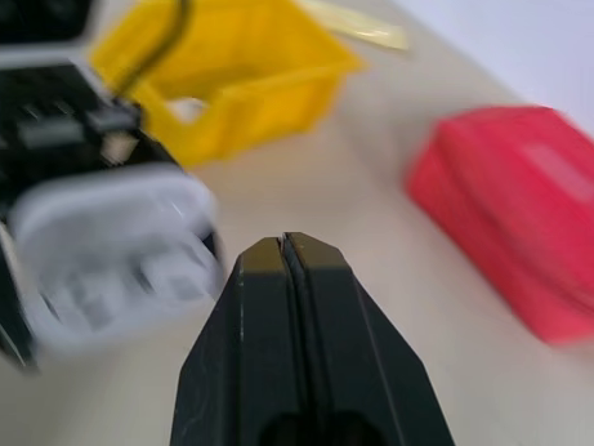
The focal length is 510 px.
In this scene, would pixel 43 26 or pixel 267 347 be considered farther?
pixel 43 26

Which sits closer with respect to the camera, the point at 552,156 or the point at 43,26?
the point at 43,26

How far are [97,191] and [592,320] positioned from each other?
0.367 metres

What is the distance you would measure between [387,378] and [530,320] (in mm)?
379

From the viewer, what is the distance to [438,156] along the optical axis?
17.11 inches

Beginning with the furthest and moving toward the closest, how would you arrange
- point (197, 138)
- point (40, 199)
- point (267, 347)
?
1. point (197, 138)
2. point (40, 199)
3. point (267, 347)

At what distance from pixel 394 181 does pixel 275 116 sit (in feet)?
0.413

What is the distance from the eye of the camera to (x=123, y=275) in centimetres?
14.3

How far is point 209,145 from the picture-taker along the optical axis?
0.369m

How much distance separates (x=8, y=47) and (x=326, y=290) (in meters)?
0.147

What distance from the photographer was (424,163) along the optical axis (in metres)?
0.441

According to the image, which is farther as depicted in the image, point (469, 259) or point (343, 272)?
point (469, 259)

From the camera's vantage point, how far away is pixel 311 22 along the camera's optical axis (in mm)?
450

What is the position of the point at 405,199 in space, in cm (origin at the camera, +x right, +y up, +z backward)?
(9.3, 2.1, -44.8)

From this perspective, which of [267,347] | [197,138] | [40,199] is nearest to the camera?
[267,347]

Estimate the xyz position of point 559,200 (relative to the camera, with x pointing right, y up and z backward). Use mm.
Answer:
(209, 18, -420)

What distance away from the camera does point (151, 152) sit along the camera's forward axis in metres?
0.186

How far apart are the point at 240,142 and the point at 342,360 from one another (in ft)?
1.145

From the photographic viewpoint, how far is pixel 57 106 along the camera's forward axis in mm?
168

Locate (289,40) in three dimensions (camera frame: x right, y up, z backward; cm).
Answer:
(-0.8, 16.9, -46.5)

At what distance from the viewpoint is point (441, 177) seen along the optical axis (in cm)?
43.7

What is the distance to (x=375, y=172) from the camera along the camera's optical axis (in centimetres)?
45.7

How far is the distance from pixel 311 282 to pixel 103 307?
0.087 metres
